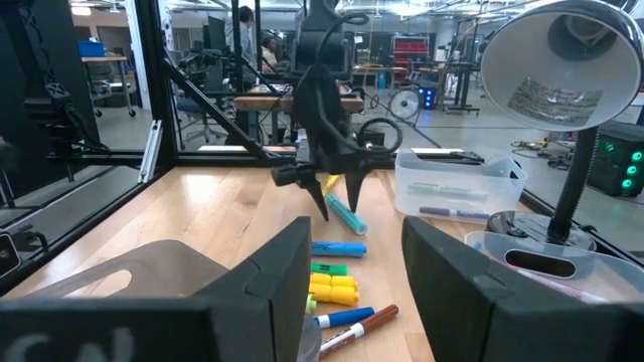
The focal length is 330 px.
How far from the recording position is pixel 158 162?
84.2 centimetres

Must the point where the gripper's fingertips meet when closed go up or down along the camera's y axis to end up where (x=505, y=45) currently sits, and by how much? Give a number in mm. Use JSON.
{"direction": "up", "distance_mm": 158}

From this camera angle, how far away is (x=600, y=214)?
8.949 feet

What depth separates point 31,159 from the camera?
7.537ft

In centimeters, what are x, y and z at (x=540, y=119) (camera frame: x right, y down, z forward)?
(24.7, -7.1, 36.6)

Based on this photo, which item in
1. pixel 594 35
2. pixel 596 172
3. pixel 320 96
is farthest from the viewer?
pixel 596 172

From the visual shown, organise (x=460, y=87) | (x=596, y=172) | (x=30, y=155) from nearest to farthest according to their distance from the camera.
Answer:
(x=30, y=155)
(x=596, y=172)
(x=460, y=87)

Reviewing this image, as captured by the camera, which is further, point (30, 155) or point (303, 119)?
point (30, 155)

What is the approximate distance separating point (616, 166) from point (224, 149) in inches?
145.06

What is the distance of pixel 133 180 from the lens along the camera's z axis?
0.76 metres

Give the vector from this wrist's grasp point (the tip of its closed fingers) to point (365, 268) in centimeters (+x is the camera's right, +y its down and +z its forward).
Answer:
(4.6, 9.2, 30.9)

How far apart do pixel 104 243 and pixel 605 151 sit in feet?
13.26

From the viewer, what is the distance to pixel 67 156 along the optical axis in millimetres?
943

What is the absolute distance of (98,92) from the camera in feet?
13.33

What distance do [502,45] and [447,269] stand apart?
1.123 feet

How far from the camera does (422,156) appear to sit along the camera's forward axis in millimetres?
829

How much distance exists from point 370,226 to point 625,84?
34.2cm

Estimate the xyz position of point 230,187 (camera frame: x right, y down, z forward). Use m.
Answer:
(-0.194, 0.012, 0.701)

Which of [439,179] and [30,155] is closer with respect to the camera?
[439,179]

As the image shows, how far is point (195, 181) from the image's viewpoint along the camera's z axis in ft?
2.42

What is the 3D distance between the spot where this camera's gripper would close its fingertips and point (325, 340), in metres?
0.24

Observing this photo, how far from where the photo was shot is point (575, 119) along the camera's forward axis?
13.42 inches

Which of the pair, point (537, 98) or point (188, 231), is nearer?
point (537, 98)

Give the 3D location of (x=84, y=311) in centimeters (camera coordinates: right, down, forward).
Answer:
(-2.6, 1.4, 3.6)

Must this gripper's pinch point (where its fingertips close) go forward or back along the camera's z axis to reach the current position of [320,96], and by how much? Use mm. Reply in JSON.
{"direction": "forward", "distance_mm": 303}

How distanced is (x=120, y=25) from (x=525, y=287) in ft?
17.45

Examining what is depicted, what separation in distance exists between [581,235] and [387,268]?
0.908 ft
